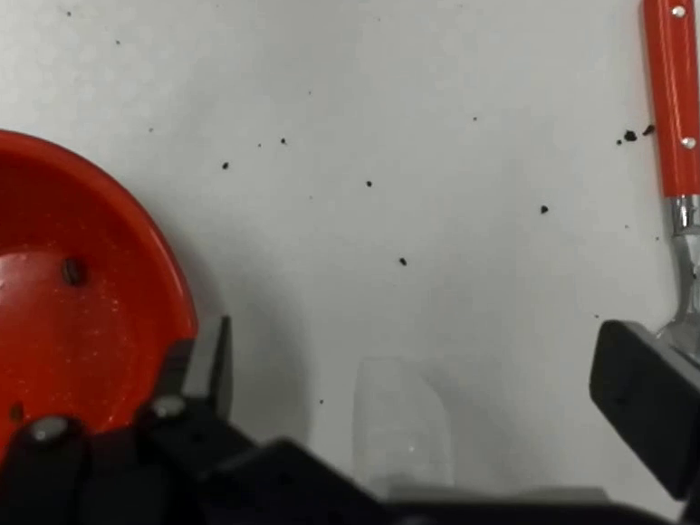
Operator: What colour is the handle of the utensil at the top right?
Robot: The handle is red.
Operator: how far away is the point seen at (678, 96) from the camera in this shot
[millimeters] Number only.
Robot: 267
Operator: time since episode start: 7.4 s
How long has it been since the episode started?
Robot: 7.4 s
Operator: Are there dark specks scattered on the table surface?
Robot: Yes, there are.
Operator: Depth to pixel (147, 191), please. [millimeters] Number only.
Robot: 274
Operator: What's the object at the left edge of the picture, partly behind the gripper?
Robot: It's a bowl.
